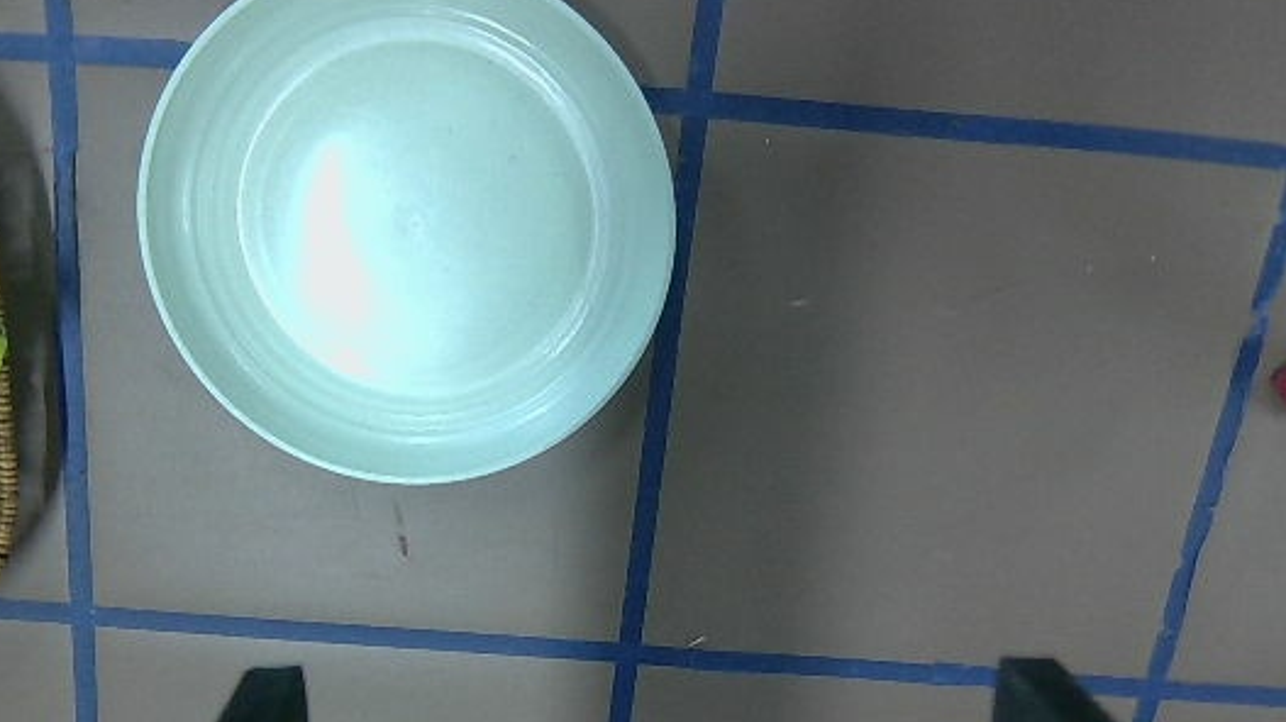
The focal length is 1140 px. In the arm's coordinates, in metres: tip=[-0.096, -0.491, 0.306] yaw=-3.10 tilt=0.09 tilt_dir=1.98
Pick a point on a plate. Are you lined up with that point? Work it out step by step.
Plate: pixel (406, 215)
Going straight down, the gripper lands at: (587, 288)
Error right in the image ≈ -0.070 m
Error up in the image ≈ 0.029 m
Image right, in the arm's axes = (cos(yaw), sin(yaw)) = (cos(-3.10), sin(-3.10)) = (-0.999, -0.042)
Image up, in the arm's axes = (-sin(yaw), cos(yaw)) = (0.042, -0.999)
Move = error right × image right + error up × image up = -0.070 × (-0.999, -0.042) + 0.029 × (0.042, -0.999) = (0.071, -0.026) m
New position = tip + move = (-0.096, -0.491) + (0.071, -0.026) = (-0.025, -0.517) m
Distance to move = √(0.071² + (-0.026)²) = 0.076 m
Lined up (within 0.02 m)? 0.076 ≥ 0.02, so no
